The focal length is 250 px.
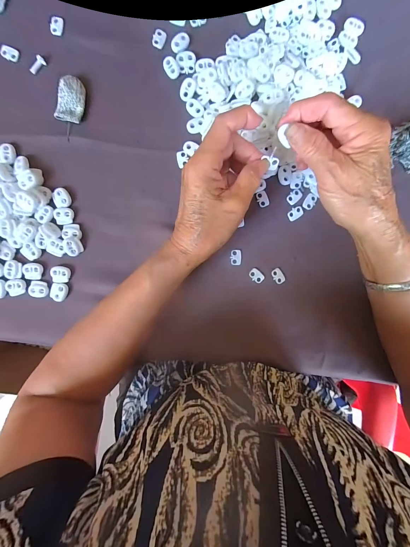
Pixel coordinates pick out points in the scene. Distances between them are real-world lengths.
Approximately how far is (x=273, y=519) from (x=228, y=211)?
8.22 inches

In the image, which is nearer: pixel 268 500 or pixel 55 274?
pixel 268 500

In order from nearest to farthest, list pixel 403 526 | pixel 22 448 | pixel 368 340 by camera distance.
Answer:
1. pixel 403 526
2. pixel 22 448
3. pixel 368 340

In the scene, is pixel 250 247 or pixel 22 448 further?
pixel 250 247

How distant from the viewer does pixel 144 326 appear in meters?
0.262

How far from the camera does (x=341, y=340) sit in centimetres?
31.6

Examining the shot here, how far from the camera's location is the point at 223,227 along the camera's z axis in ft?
0.743

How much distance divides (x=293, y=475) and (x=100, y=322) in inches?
8.07

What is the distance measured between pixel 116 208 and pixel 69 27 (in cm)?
20.3

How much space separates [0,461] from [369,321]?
0.388m

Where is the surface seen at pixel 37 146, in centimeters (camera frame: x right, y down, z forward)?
(-19.2, -14.6, 29.2)

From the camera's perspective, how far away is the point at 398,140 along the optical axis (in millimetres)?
300

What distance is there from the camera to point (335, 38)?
0.289 meters

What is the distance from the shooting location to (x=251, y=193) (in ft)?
0.744

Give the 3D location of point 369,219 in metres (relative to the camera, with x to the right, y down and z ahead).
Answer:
(0.141, -0.046, 0.217)

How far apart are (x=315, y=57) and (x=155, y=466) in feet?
1.388

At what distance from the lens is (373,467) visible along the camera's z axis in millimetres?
185

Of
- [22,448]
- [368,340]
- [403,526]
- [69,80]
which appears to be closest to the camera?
[403,526]

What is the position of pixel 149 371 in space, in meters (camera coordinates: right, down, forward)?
(-0.079, 0.141, 0.365)

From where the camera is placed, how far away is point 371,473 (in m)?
0.179

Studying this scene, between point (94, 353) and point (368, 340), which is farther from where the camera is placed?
point (368, 340)

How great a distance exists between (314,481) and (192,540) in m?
0.087

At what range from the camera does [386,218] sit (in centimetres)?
21.6
